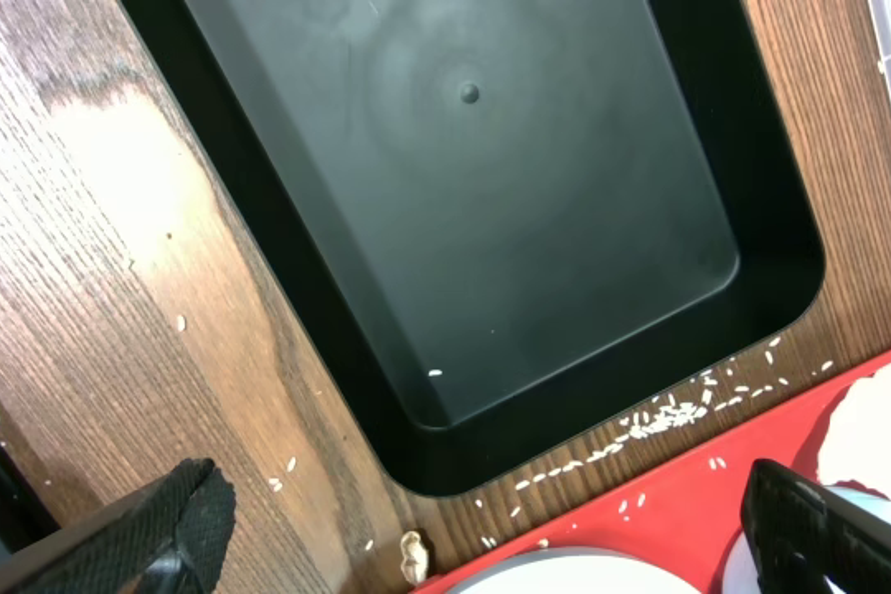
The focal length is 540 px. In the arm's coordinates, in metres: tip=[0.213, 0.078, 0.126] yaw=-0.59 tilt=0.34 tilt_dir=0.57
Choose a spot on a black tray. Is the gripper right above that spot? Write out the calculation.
Black tray: at (507, 167)
Where the gripper would land: (440, 332)
Error right in the picture ≈ 0.029 m
Error up in the picture ≈ 0.069 m
Picture right, in the arm's axes = (cos(yaw), sin(yaw)) = (cos(-0.59), sin(-0.59)) = (0.831, -0.556)
Picture up, in the arm's axes = (-sin(yaw), cos(yaw)) = (0.556, 0.831)
Move = error right × picture right + error up × picture up = 0.029 × (0.831, -0.556) + 0.069 × (0.556, 0.831) = (0.062, 0.041) m
Goal = tip + move = (0.213, 0.078) + (0.062, 0.041) = (0.275, 0.119) m
Length of the move = √(0.062² + 0.041²) = 0.074 m
Lined up (within 0.02 m)? 0.074 ≥ 0.02, so no
